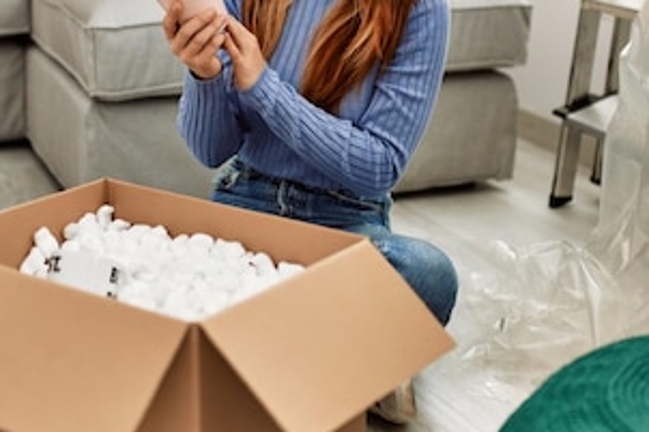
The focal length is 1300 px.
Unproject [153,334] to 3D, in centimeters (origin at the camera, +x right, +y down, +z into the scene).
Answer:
(-17, 12, 130)

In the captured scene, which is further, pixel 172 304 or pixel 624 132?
pixel 624 132

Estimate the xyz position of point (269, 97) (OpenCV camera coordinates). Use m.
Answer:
(-0.07, -0.15, 1.68)

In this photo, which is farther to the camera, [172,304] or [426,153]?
[426,153]

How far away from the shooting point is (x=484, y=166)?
2.96 meters

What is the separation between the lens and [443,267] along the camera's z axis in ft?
6.39

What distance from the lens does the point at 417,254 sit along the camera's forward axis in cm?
191

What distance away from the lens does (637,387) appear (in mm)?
1219

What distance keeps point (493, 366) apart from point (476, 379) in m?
0.06

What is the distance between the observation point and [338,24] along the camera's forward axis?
181cm

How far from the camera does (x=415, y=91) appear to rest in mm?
1816

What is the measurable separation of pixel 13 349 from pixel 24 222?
1.17 feet

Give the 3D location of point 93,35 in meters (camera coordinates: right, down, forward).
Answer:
(-0.46, -0.36, 2.58)

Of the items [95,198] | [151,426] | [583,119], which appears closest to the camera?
[151,426]

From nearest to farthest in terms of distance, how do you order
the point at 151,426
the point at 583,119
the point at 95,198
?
the point at 151,426, the point at 95,198, the point at 583,119

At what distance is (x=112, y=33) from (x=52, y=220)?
3.03ft

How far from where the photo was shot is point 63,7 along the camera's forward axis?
2790 millimetres

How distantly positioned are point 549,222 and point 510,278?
0.48 m

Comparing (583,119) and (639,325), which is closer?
(639,325)

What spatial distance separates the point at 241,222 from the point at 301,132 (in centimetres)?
14

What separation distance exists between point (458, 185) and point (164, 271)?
4.94 feet

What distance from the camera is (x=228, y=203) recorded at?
195cm

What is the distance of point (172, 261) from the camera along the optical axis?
1.63 metres
